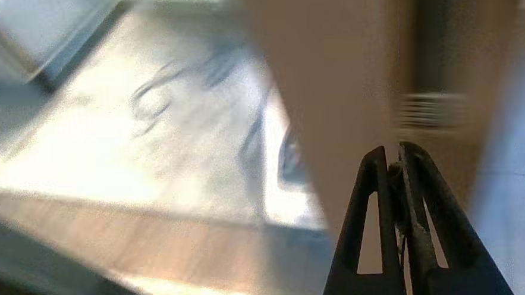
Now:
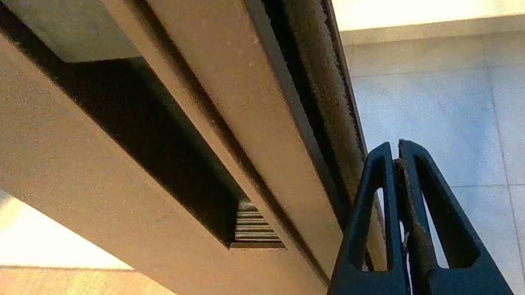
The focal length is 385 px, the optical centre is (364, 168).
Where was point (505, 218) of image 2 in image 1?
[498, 204]
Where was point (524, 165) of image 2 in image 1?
[524, 156]
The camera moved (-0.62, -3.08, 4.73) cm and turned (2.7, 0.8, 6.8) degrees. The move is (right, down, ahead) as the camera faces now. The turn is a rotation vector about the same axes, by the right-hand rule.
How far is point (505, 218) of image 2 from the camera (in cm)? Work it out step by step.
In image 1: (498, 204)
Lens distortion: small
With the camera's turn undone = (498, 204) rotated by (-2.7, -0.8, -6.8) degrees = (497, 206)
Shift in y = 206 − 218 = -12 px
Pixels from centre = 206 − 168 = 38 px
Depth = (focal length × move down − pixels from centre × move ahead) ÷ shift = (385 × (-3.08) − 38 × 4.73) ÷ (-12) = (-1185.8 − 179.74) ÷ (-12) = -1365.54 ÷ (-12) = 113.8 cm
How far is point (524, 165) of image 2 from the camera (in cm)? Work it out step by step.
In image 1: (524, 156)
Lens distortion: small
With the camera's turn undone = (524, 156) rotated by (-2.7, -0.8, -6.8) degrees = (516, 156)
Shift in y = 156 − 165 = -9 px, too small to triangulate
Estimated depth ≈ 124.0 cm
